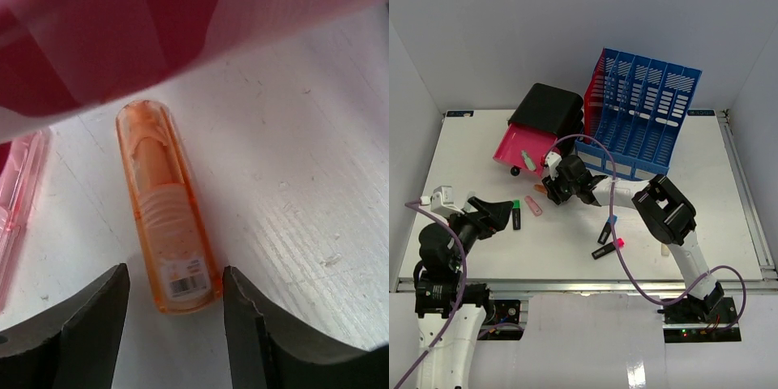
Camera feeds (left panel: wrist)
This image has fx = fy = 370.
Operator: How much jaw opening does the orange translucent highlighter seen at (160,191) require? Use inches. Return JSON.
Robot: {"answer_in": 1.0}
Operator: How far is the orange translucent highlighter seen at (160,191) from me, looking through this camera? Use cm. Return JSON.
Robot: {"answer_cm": 14.0}
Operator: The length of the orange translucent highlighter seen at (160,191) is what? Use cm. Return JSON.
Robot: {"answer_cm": 8.5}
